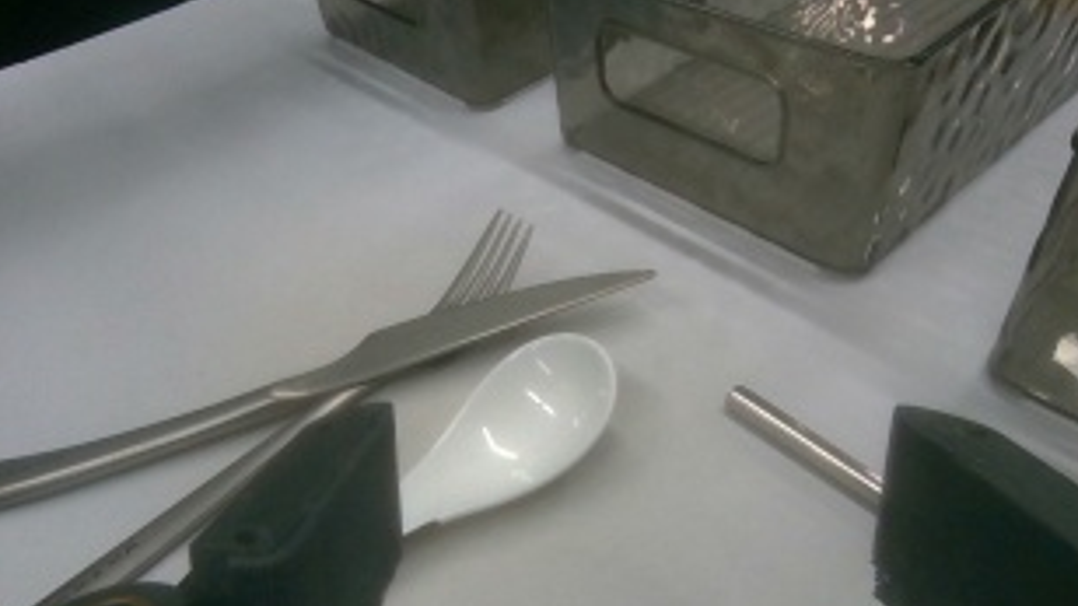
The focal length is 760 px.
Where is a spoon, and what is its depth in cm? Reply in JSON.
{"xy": [526, 425], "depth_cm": 21.6}
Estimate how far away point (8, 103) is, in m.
0.418
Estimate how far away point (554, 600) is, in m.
0.194
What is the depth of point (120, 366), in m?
0.269
